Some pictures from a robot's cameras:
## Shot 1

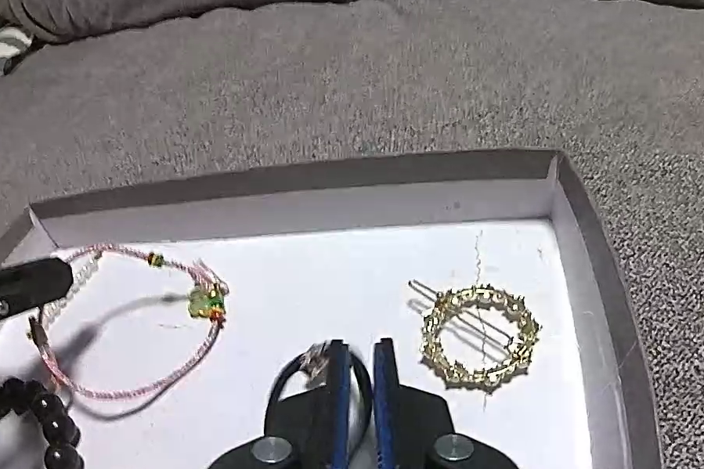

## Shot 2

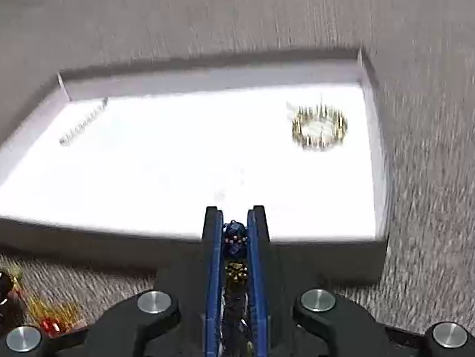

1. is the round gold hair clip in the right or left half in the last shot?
Right
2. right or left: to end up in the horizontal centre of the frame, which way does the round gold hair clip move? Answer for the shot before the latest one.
Left
